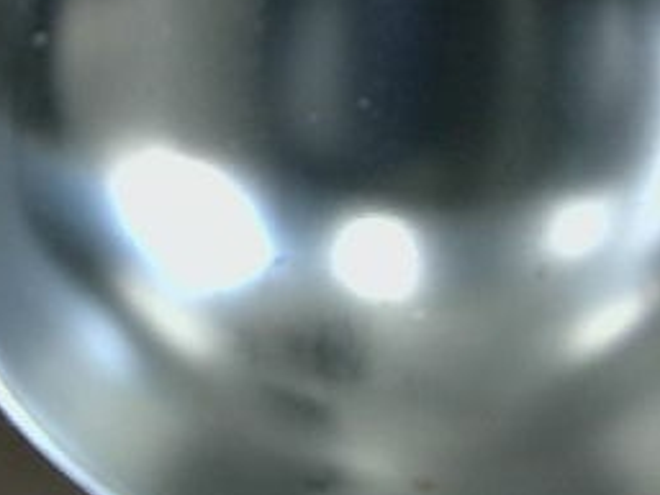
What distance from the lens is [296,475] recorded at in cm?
13.8

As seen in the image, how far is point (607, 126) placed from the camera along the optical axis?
0.14m

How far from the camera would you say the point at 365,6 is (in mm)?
143

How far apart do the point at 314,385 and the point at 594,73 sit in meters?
0.05

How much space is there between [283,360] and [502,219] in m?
0.03

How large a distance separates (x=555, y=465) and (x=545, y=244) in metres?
0.03

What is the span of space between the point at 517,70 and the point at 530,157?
1.1 centimetres

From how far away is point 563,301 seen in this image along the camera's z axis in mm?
148

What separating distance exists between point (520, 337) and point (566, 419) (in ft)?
0.04

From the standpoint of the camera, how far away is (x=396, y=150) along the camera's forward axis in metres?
0.14

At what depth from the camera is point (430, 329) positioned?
5.75 inches

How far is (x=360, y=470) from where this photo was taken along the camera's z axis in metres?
0.14

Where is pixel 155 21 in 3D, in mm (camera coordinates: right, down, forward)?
(-21, -27, 140)

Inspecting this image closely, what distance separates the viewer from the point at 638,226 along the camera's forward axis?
0.15m

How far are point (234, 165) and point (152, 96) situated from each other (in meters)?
0.01

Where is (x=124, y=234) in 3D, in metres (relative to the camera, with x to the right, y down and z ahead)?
(-0.025, -0.002, 0.142)

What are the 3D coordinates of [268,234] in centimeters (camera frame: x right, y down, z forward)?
(-0.7, -0.2, 14.4)

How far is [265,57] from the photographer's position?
14.2cm
